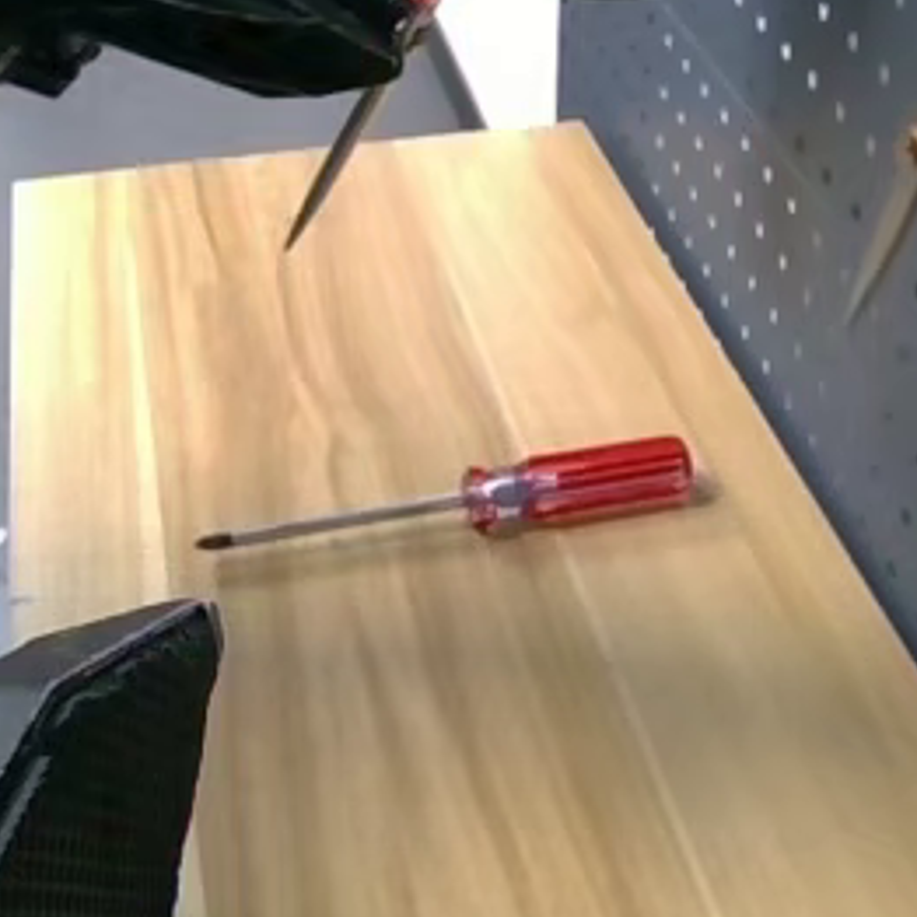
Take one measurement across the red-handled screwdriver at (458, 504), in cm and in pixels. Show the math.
Actual size ≈ 18.0 cm
Endpoints: (197, 545), (692, 468)
Size in the image = √((692 - 197)² + (545 - 468)²) = 501 px
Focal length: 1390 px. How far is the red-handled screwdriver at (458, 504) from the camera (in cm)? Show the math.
Distance = focal length × actual size / size in the image = 1390 × 18.0 / 501 = 49.9 cm
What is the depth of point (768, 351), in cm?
55.4
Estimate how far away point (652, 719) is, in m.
0.438
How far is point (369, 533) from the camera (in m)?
0.499
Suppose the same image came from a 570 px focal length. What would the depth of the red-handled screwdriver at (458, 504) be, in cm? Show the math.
Distance = focal length × actual size / size in the image = 570 × 18.0 / 501 = 20.5 cm
